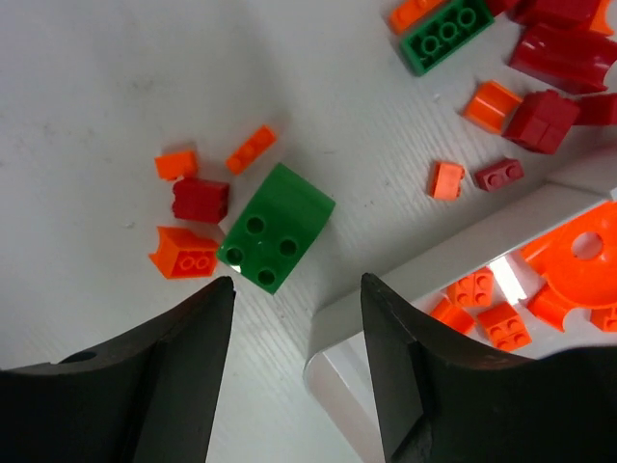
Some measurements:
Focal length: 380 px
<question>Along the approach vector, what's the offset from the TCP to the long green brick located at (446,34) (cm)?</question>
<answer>Approximately 7.3 cm</answer>
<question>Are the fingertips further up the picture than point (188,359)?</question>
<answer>Yes</answer>
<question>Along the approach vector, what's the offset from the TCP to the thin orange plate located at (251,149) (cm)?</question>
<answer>Approximately 4.9 cm</answer>
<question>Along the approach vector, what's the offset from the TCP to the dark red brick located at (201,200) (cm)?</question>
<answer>Approximately 3.4 cm</answer>
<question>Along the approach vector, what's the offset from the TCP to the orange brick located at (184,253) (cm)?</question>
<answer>Approximately 1.8 cm</answer>
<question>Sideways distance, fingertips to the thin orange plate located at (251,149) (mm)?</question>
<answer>Left: 19 mm</answer>
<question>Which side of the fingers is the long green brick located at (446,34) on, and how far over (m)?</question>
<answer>Right: 0.059 m</answer>
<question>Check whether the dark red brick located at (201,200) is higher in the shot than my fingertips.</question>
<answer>Yes</answer>
